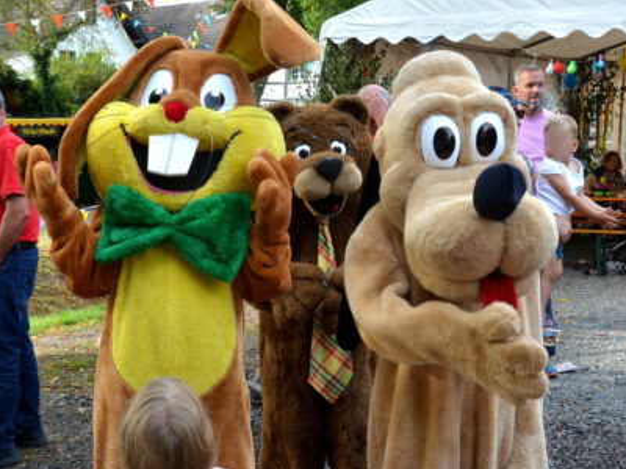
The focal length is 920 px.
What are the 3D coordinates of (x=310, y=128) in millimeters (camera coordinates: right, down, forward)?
(-10, -457, 3980)

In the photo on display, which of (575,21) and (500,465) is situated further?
(575,21)

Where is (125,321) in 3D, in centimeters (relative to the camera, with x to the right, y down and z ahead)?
(-62, 29, 307)

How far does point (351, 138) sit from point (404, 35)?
569 centimetres

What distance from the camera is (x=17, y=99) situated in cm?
2448

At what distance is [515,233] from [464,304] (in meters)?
0.25

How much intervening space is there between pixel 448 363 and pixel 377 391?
55 centimetres

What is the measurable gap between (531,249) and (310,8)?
49.9ft

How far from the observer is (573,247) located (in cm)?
1311

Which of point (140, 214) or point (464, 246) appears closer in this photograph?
point (464, 246)

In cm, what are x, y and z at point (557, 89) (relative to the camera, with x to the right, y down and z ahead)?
(379, -224, 1414)

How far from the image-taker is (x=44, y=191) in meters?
3.03

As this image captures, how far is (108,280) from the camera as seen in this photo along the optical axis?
126 inches

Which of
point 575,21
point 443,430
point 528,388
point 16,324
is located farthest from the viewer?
point 575,21

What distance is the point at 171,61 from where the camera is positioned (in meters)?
3.31

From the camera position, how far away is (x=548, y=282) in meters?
6.18

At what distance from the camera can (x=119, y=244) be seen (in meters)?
3.06

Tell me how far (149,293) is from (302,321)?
0.96 metres

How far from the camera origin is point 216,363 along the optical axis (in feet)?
10.1

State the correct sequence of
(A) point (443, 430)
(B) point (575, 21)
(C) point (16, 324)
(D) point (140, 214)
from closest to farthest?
(A) point (443, 430) → (D) point (140, 214) → (C) point (16, 324) → (B) point (575, 21)

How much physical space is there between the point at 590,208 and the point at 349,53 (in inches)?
210

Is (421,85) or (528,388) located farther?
(421,85)

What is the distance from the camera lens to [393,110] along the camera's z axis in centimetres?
281
